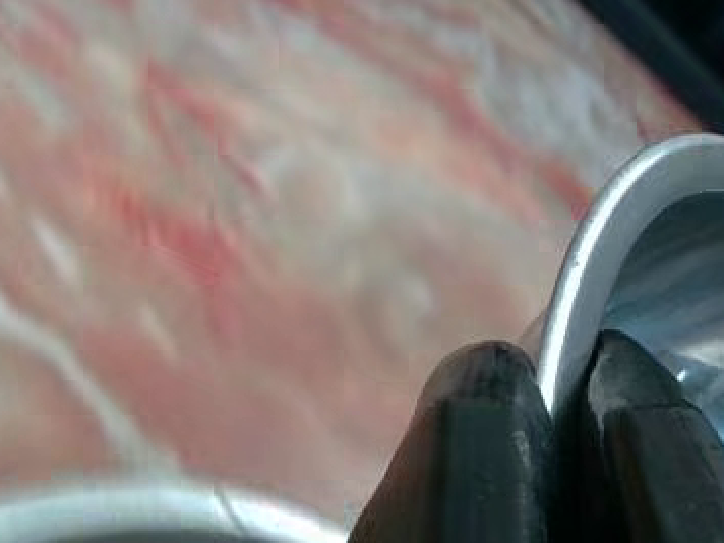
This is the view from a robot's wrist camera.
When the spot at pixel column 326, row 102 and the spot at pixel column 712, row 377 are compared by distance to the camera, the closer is the spot at pixel column 712, row 377.
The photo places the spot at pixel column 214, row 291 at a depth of 26.3 cm.
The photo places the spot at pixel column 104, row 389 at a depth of 21.9 cm.
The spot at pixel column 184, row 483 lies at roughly 21.3 cm from the camera.
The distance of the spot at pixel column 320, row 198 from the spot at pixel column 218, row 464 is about 13.1 cm.
